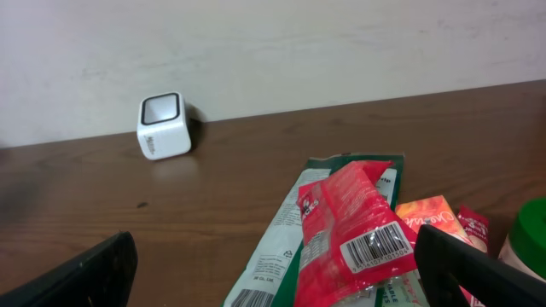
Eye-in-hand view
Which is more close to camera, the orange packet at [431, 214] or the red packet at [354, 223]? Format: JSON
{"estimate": "red packet"}
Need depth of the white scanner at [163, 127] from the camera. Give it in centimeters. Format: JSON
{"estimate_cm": 48.5}
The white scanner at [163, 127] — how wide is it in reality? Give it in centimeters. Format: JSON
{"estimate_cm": 9.1}
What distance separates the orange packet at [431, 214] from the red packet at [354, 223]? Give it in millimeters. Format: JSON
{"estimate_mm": 114}
